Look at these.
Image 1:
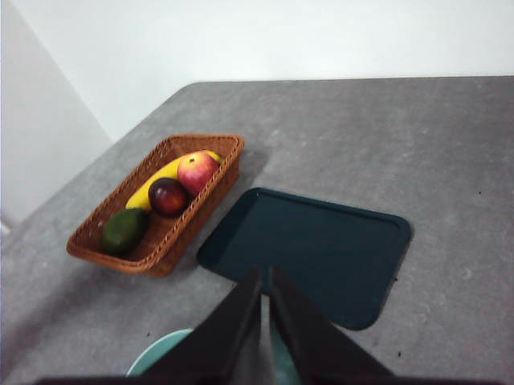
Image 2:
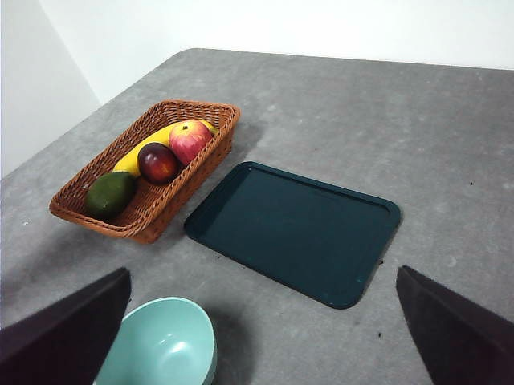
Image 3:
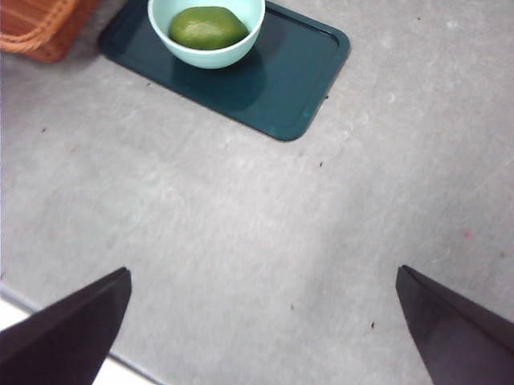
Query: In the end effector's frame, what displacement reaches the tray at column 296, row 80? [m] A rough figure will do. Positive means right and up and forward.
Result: 0.04, 0.04, 0.34
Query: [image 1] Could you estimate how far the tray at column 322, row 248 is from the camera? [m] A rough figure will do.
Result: 0.48
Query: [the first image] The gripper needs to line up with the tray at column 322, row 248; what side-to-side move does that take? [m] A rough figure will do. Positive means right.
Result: 0.08
